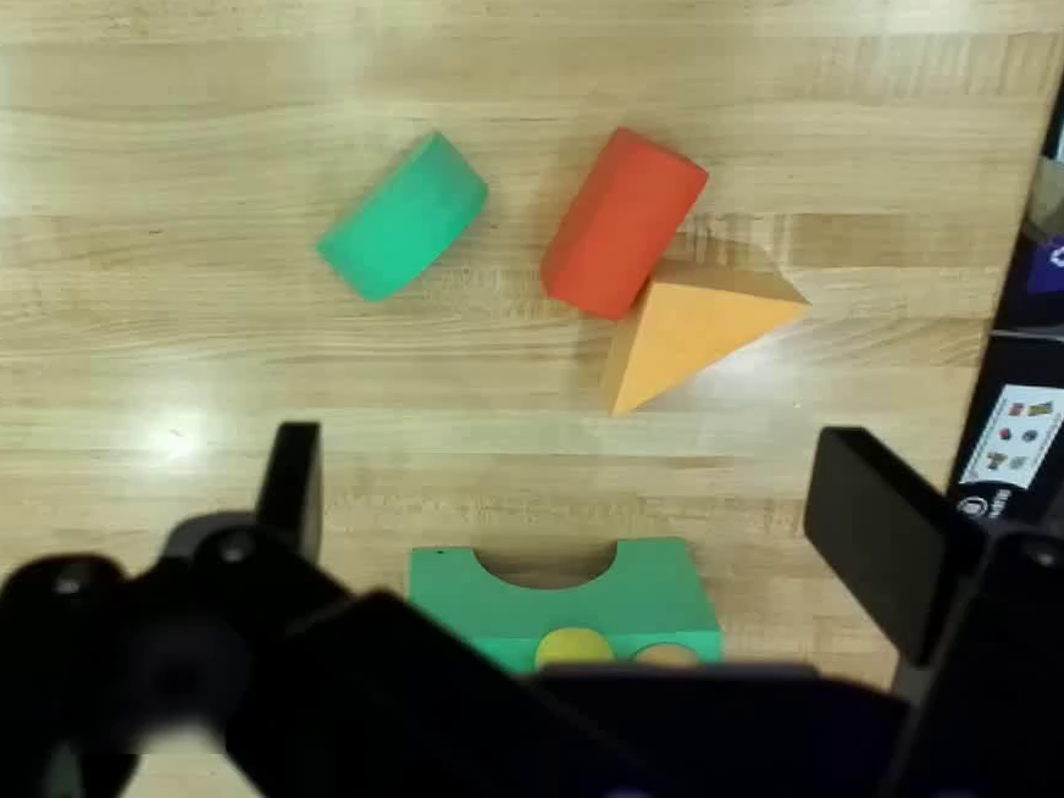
Input: Suppose a gust pushed the red block near 643,183 rightward in the camera's view. Would that bring it nearer to the green half-round block near 416,214 side to side?
Output: No
Input: A vertical line sweeps across the photo from left to right. Which does it reach last, the red block near 643,183 or the green half-round block near 416,214?
Output: The red block
